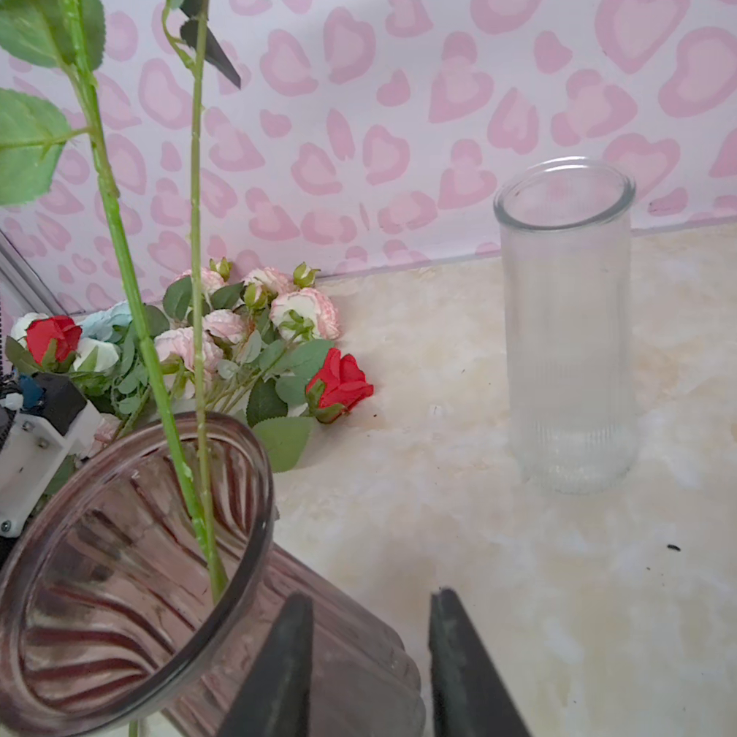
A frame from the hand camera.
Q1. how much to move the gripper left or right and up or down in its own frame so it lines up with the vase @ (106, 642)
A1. 8.7 cm left, 7.4 cm down

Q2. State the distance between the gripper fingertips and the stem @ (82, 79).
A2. 17.1 cm

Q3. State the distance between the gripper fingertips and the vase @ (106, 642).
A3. 12.2 cm

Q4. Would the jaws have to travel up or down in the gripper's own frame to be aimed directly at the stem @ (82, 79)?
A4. up

